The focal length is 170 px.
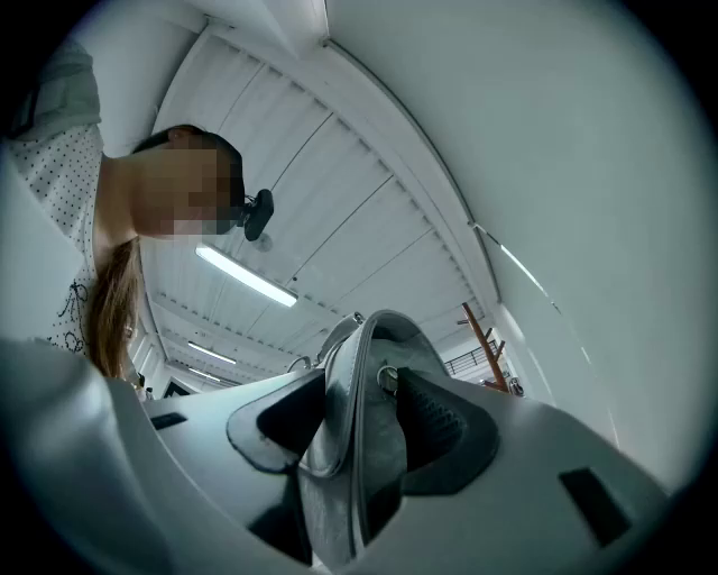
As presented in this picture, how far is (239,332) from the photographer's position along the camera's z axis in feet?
9.990

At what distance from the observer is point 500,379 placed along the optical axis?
508 mm

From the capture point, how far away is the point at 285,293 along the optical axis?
1821 mm

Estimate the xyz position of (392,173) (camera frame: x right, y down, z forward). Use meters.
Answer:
(0.304, -1.056, 1.379)

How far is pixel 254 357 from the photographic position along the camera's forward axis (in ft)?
13.010

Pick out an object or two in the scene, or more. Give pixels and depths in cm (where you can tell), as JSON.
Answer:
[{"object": "coat rack", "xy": [485, 348], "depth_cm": 61.6}, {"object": "fabric", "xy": [357, 449]}]

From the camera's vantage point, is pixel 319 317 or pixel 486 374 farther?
pixel 486 374

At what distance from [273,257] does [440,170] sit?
1.927 m

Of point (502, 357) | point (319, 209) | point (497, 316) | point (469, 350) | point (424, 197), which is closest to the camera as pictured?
point (424, 197)

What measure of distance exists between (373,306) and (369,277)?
1.979 ft

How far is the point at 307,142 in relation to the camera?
113.2 centimetres

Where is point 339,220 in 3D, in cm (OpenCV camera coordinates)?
(-20.2, -69.0, 166.6)

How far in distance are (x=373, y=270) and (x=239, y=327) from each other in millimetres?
2811

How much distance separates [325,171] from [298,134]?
0.395 meters

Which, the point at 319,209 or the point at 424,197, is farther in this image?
the point at 319,209

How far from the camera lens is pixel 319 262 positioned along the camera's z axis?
6.593 feet

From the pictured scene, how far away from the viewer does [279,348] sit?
354.2cm

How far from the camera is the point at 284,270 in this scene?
204.7 centimetres
